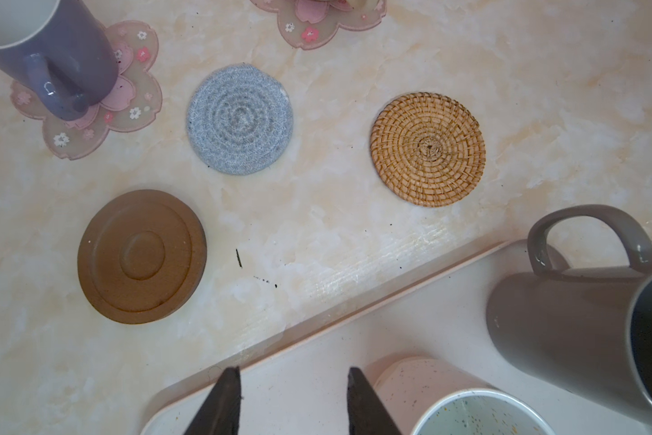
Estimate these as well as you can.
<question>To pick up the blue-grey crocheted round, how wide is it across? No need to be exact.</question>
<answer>11 centimetres</answer>
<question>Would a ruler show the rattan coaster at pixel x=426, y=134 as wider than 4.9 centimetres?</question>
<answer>Yes</answer>
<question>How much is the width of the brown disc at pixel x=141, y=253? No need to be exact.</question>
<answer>Probably around 11 centimetres.</answer>
